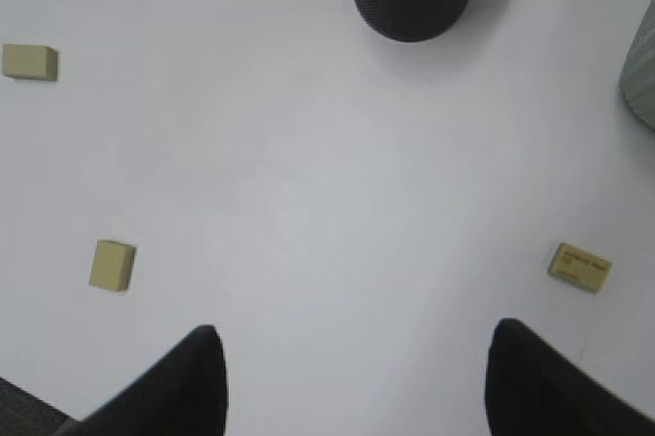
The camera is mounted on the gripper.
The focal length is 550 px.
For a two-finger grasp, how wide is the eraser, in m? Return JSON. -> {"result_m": 0.022}
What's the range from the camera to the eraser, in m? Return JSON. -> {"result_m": 0.347}
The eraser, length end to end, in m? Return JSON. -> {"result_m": 0.035}
